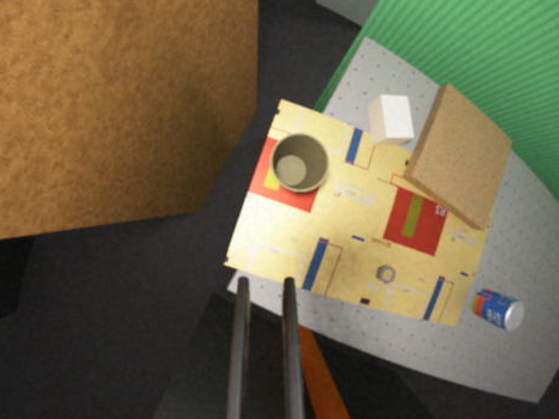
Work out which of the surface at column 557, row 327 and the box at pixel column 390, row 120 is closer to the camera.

the box at pixel column 390, row 120

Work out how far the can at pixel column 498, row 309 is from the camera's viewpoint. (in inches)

18.0 inches

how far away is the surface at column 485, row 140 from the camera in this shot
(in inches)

19.7 inches

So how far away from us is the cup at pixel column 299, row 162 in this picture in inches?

19.9 inches

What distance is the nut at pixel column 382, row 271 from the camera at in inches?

20.0 inches

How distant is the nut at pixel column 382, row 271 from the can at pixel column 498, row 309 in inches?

11.1 inches

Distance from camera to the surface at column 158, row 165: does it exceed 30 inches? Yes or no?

no

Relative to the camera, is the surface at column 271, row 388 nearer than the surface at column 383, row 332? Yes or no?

no

